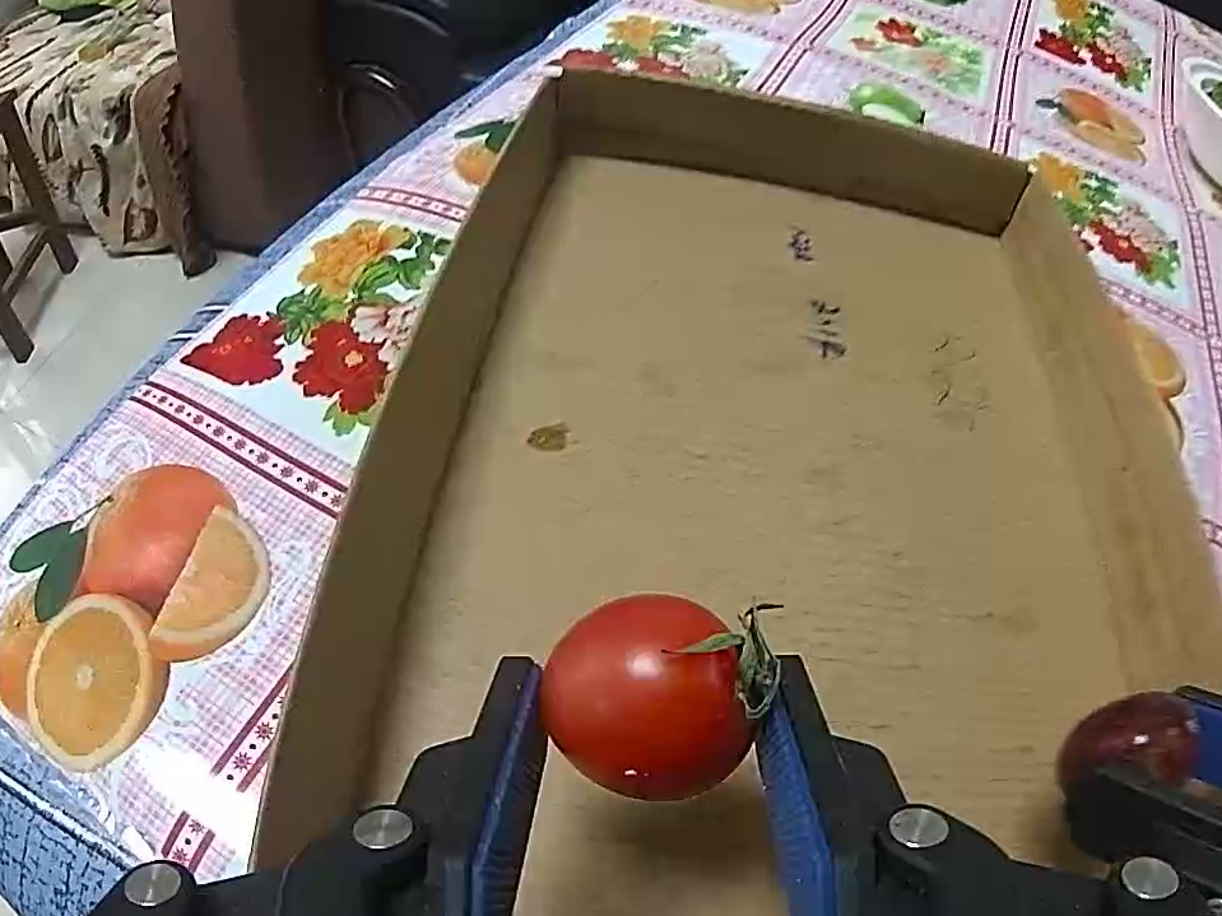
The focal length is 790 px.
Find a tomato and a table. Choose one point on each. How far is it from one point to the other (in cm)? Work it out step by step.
Tomato: pixel (646, 696), depth: about 10.1 cm
Table: pixel (561, 50), depth: about 37.8 cm
Gap across the image: about 26.3 cm
Depth gap = 37.8 - 10.1 = 27.7 cm
Total distance = sqrt(gap across the image^2 + depth gap^2) = sqrt(26.3^2 + 27.7^2) = 38.2 cm
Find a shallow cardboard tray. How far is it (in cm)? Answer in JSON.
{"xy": [1071, 278], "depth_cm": 25.4}
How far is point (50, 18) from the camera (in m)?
1.522
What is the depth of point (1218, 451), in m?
0.249
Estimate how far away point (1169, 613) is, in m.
0.178
